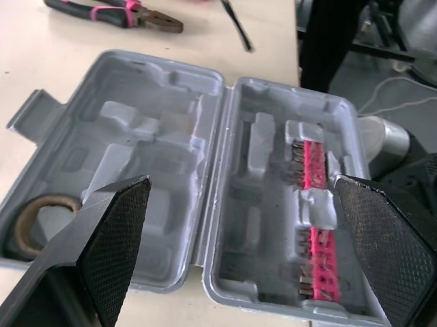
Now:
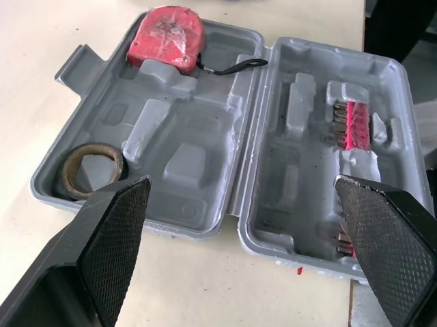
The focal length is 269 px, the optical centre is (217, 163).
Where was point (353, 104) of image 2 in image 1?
[309, 143]
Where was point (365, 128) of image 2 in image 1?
[321, 167]
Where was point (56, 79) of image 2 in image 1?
[8, 128]
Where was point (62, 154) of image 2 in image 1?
[15, 209]
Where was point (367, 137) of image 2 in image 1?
[323, 177]
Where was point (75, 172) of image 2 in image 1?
[30, 227]
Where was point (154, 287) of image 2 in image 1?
out of view
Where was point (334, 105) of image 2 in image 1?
[292, 144]
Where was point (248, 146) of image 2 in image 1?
[211, 191]
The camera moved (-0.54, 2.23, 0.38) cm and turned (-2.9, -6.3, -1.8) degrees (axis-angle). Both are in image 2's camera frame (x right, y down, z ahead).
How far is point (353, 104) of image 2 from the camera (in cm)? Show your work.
Match in image 1: (309, 143)
Lens distortion: small
Without the rotation = (309, 143) rotated by (2.9, 6.3, 1.8) degrees = (345, 132)
Disparity in y = 132 − 104 = 28 px
Pixels from centre = 132 − 163 = -31 px
Depth = (focal length × move down − pixels from centre × move ahead) / disparity = (269 × 2.23 − (-31) × 0.38) / 28 = (599.87 − (-11.78)) / 28 = 611.65 / 28 = 21.8 cm
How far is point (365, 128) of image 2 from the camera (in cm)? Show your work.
Match in image 1: (321, 167)
Lens distortion: small
Without the rotation = (321, 167) rotated by (2.9, 6.3, 1.8) degrees = (357, 157)
Disparity in y = 157 − 128 = 29 px
Pixels from centre = 157 − 163 = -6 px
Depth = (focal length × move down − pixels from centre × move ahead) / disparity = (269 × 2.23 − (-6) × 0.38) / 29 = (599.87 − (-2.28)) / 29 = 602.15 / 29 = 20.8 cm
